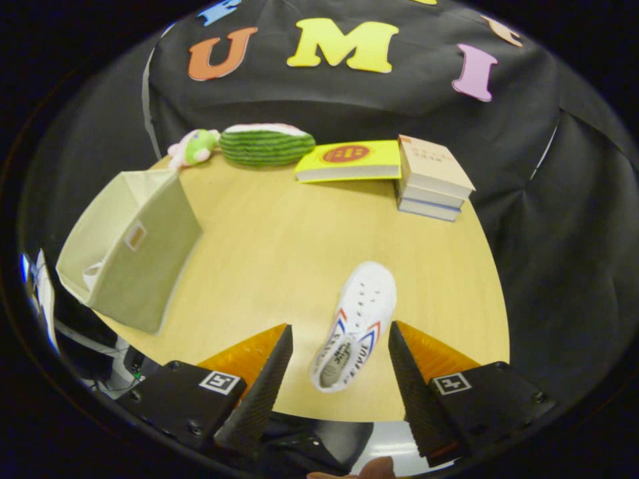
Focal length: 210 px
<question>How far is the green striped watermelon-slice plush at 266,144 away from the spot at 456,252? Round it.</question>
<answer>Close to 58 centimeters.</answer>
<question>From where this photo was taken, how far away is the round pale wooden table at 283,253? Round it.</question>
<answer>Roughly 40 centimeters from the viewpoint.</answer>
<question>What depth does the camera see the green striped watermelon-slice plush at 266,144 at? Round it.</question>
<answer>Roughly 52 centimeters from the viewpoint.</answer>
